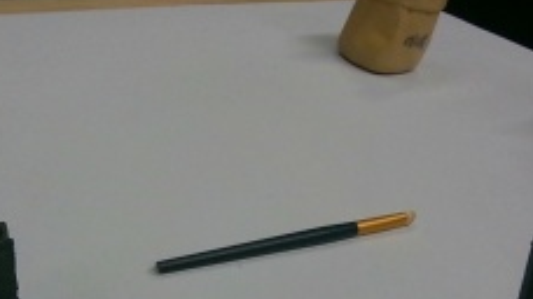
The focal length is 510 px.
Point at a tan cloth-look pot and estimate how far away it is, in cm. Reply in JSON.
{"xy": [391, 26], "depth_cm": 43.8}
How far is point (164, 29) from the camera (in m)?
0.455
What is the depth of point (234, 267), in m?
0.234
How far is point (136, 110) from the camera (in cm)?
33.1
